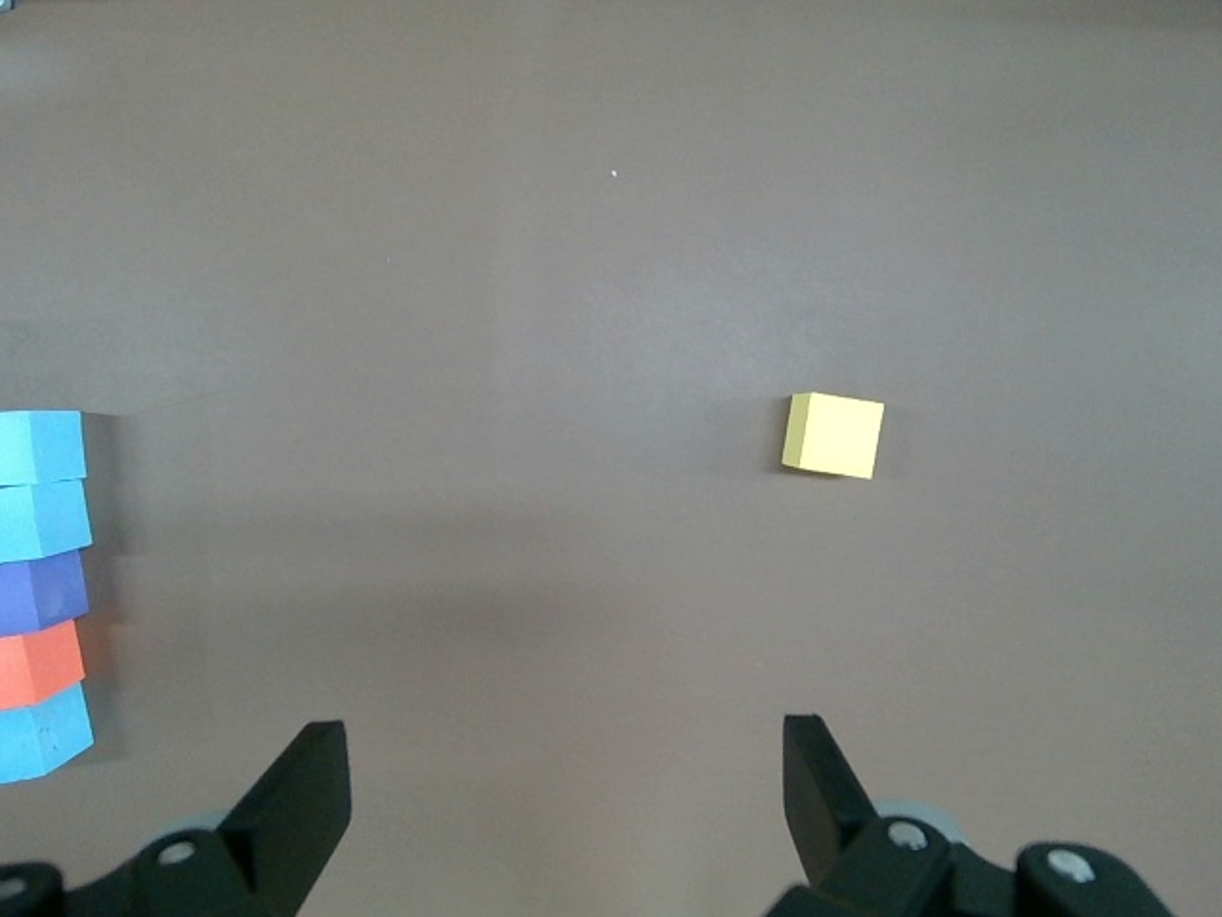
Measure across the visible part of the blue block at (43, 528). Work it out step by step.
Actual size ≈ 5.7 cm
Edges: (39, 486), (46, 556)
Apparent size = sqrt((46 - 39)^2 + (556 - 486)^2) = 70 px
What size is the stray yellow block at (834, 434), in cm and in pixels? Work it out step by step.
Actual size ≈ 7.4 cm
Edges: (787, 427), (877, 441)
Apparent size = sqrt((877 - 787)^2 + (441 - 427)^2) = 91 px
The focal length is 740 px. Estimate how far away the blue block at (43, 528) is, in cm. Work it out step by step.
Distance from the camera = focal length * actual size / apparent size = 740 * 5.7 / 70 = 60.3 cm
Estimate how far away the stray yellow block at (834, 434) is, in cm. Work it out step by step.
Distance from the camera = focal length * actual size / apparent size = 740 * 7.4 / 91 = 60.2 cm
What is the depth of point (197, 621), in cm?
65.5
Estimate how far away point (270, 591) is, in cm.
65.4
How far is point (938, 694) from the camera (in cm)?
67.1
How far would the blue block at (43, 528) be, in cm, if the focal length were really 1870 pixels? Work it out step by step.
Distance from the camera = focal length * actual size / apparent size = 1870 * 5.7 / 70 = 152.3 cm
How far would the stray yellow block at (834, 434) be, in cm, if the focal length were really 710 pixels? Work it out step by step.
Distance from the camera = focal length * actual size / apparent size = 710 * 7.4 / 91 = 57.7 cm
